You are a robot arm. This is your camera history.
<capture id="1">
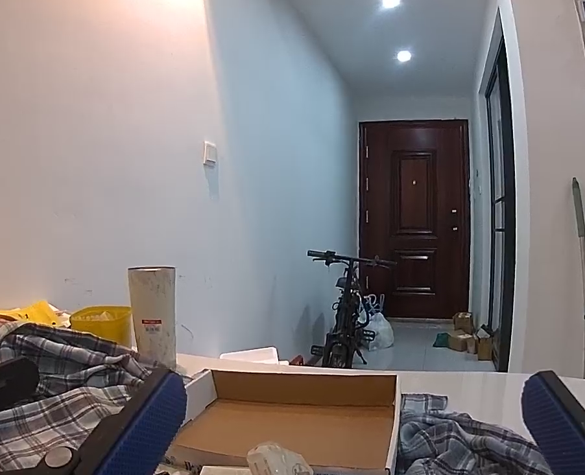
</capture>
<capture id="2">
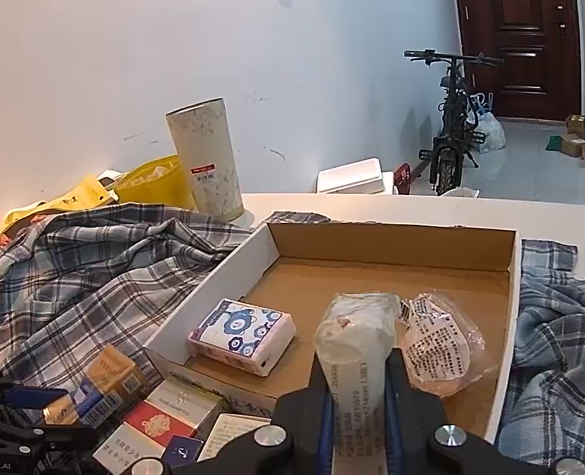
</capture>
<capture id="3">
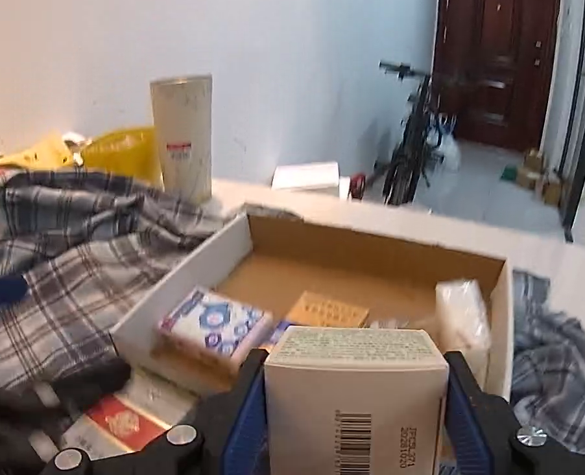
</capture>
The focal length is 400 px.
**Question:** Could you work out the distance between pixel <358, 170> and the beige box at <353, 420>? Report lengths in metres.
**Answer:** about 2.40 m

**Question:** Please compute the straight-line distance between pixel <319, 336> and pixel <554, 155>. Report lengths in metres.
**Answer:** about 3.38 m

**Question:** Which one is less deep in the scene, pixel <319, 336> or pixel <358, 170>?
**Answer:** pixel <319, 336>

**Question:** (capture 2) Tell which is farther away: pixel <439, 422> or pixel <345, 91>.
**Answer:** pixel <345, 91>

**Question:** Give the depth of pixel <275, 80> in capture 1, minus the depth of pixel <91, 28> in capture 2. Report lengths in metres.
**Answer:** 1.42 m

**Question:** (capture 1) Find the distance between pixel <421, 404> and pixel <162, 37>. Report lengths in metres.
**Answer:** about 1.34 m

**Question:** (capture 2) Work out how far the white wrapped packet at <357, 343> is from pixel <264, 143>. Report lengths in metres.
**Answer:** about 1.26 m

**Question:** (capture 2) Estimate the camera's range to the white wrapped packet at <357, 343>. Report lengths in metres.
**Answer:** about 0.10 m

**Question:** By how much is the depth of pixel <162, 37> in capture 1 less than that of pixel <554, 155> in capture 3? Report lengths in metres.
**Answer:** 1.47 m

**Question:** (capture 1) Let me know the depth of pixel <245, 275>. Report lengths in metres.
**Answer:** about 1.89 m

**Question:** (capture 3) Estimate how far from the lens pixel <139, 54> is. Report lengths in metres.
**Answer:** about 0.86 m

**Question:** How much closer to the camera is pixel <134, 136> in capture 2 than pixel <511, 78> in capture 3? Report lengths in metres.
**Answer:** 2.31 m

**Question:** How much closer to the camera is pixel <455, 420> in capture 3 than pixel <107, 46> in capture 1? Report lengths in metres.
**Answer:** 0.91 m

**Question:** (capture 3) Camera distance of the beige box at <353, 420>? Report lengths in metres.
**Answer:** about 0.10 m

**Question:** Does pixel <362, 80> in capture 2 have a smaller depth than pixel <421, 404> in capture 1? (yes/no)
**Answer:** no

